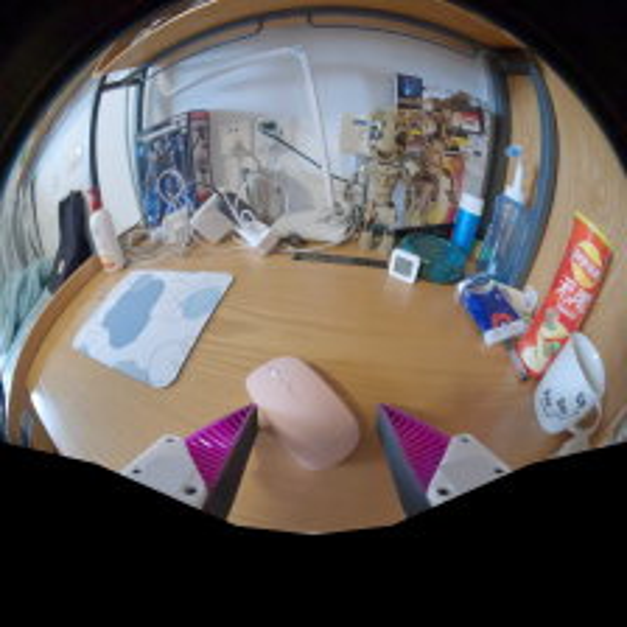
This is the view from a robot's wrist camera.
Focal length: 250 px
> Is point (326, 250) nearer the camera than point (429, 468), or is it the reverse?
point (429, 468)
> Which object lies further away from the lens, point (337, 384) or point (424, 482)?
point (337, 384)
> What's the z-distance of point (426, 334) from the camera in mm? Leave out the unit.
210
> Point (398, 370) closer than point (284, 323)?
yes
> Report the point-to-point distance between point (424, 482) and point (337, 384). Measure in mm. Leave out the unit.
111
> Give an estimate of the distance between point (429, 468) and point (326, 250). Measure in mm. Leave out the unit.
296
